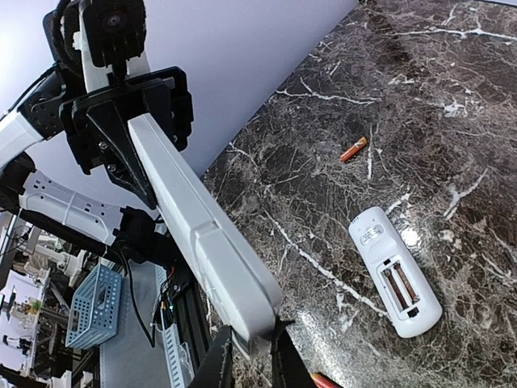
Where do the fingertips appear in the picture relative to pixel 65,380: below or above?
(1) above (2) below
1

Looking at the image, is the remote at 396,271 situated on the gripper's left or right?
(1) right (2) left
1

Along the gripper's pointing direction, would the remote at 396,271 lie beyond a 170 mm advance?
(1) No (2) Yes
1

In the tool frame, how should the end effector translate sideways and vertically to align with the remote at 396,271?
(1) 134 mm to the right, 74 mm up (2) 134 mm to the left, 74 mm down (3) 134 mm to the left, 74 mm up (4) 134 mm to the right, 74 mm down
4

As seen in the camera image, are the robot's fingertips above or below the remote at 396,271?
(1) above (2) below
2

